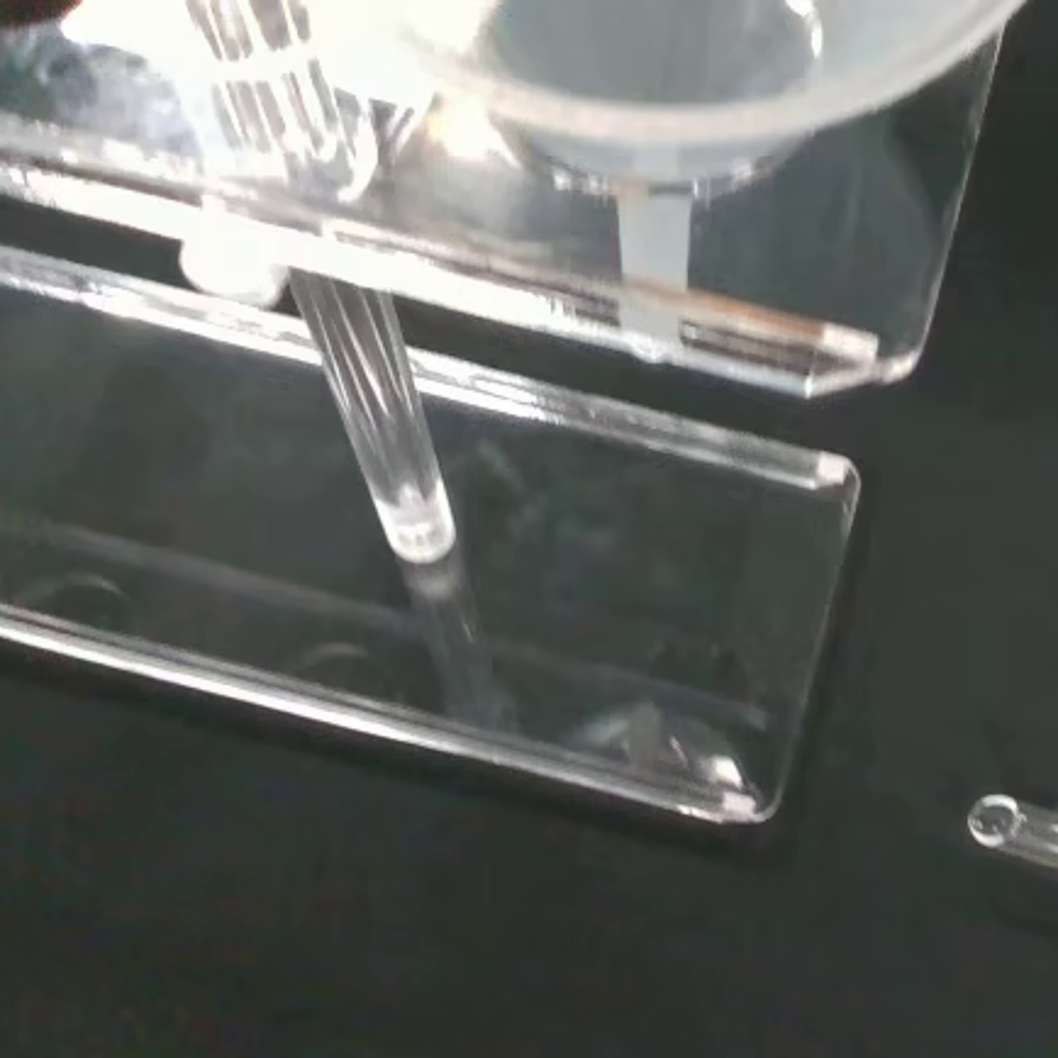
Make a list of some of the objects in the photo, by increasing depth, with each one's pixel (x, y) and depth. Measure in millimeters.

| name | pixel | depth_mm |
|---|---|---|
| clear glass tube | [276, 108] | 188 |
| clear glass tube | [357, 332] | 279 |

